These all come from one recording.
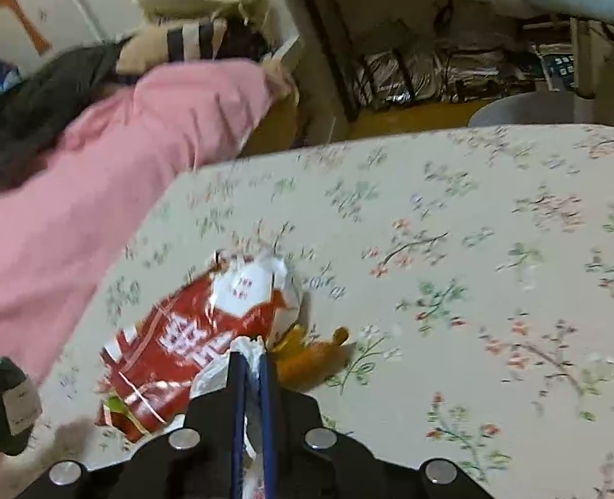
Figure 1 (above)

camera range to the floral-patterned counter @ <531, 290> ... 198 millimeters
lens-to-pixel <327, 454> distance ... 72 millimeters
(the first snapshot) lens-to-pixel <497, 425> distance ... 153 millimeters
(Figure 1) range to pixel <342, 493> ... 59 millimeters
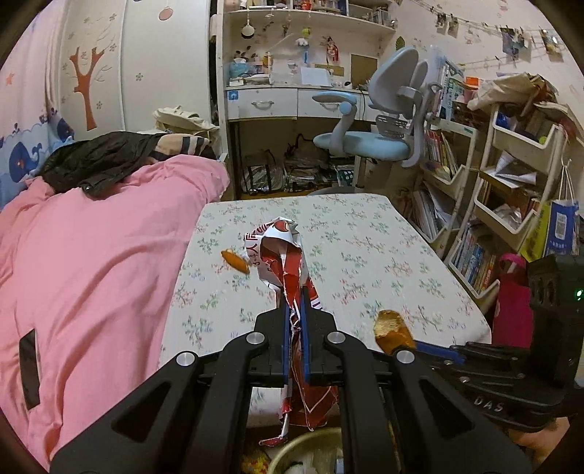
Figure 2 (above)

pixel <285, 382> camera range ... 63 millimeters
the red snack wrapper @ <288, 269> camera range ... 110 millimeters
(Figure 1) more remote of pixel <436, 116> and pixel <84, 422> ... pixel <436, 116>
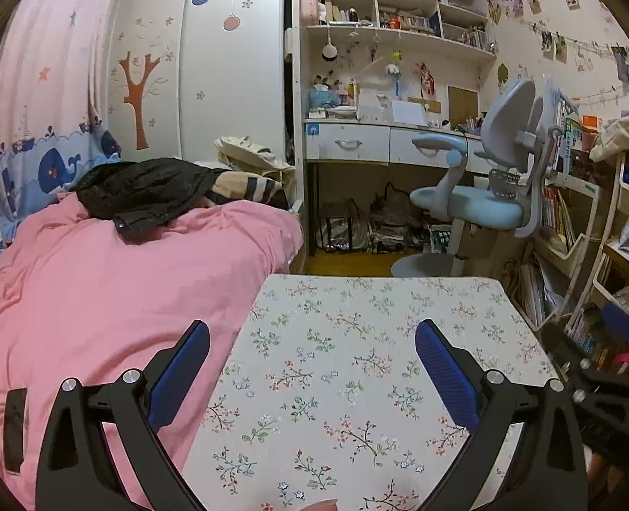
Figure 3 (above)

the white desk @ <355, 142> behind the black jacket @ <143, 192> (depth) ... 443 millimeters
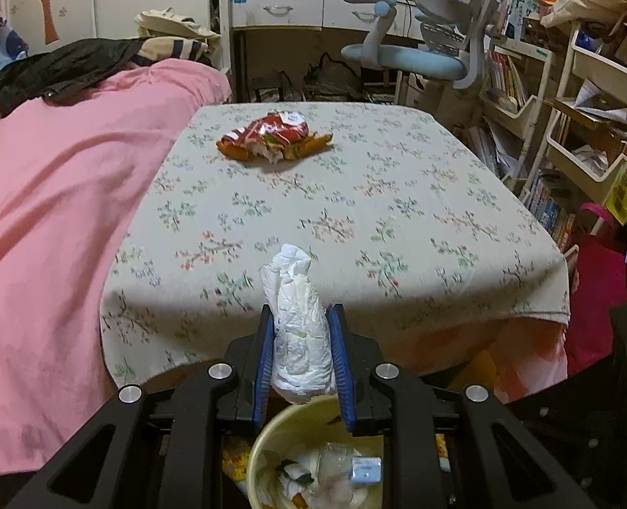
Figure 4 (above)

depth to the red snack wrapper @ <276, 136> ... 336 millimeters
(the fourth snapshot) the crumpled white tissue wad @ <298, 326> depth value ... 106 millimeters
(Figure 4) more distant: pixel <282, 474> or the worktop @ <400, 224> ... pixel <282, 474>
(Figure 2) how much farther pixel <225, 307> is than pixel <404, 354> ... 237 millimeters
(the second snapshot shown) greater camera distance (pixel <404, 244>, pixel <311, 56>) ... pixel <311, 56>
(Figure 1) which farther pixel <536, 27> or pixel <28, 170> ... pixel <536, 27>
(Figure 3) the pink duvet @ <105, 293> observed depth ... 312 millimeters
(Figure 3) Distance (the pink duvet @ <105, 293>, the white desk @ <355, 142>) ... 1132 millimeters
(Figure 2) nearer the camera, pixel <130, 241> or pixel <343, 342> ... pixel <343, 342>
